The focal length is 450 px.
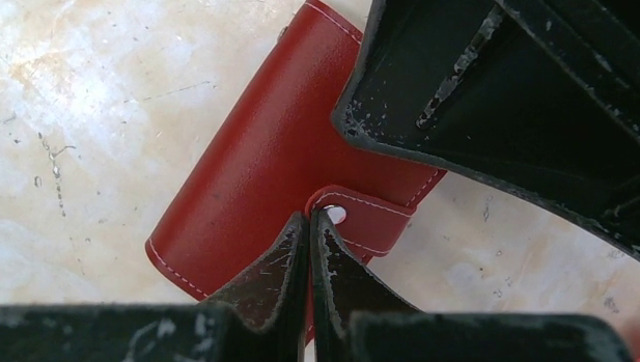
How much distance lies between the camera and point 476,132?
0.101 m

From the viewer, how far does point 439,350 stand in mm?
32

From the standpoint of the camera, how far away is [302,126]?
0.146 m

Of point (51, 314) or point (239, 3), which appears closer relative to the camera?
point (51, 314)

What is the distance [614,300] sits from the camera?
209 millimetres

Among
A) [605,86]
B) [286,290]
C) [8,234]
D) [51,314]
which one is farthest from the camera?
[8,234]

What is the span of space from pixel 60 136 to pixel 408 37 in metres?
0.132

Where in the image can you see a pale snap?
(335,214)

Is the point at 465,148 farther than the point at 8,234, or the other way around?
the point at 8,234

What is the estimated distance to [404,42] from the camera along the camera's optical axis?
105mm

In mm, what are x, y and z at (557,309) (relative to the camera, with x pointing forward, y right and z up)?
(207, 109, -59)

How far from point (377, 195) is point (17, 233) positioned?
13.7 cm

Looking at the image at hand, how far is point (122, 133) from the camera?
0.544 ft

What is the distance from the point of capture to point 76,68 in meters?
0.158

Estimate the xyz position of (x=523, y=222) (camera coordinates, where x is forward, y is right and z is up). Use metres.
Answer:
(0.193, 0.088, -0.018)

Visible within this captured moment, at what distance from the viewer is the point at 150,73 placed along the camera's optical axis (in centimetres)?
16.1

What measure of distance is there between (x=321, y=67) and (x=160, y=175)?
7.6cm

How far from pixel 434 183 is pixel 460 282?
62 mm
